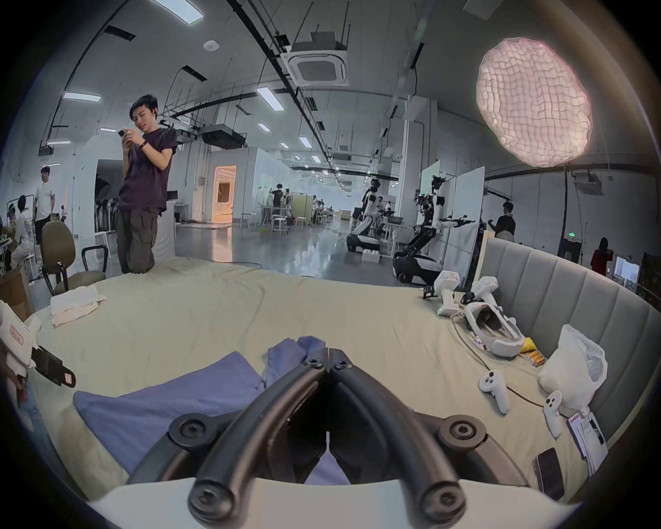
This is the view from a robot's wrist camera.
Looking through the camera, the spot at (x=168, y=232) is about 2014 mm away.
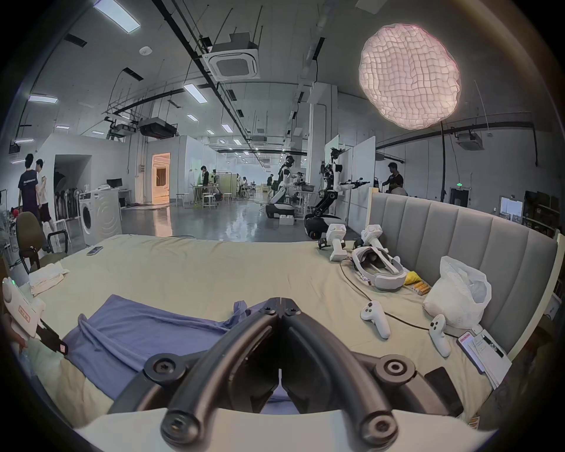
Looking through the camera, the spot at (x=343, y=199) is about 3700 mm away.
